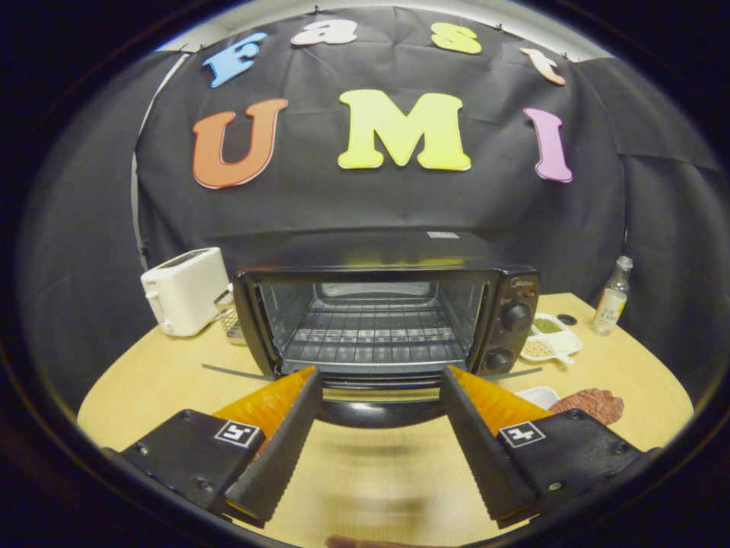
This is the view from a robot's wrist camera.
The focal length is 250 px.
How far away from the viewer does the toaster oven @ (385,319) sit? Roughly 0.401 m.
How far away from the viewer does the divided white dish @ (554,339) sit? Roughly 0.338 m.
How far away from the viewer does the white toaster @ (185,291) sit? Roughly 0.391 m.
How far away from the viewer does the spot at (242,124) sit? Roughly 0.496 m.
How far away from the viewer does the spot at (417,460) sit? Roughly 0.185 m.
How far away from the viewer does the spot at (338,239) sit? Roughly 0.384 m.
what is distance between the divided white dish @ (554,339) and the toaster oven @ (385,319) My estimate is 0.328 m.
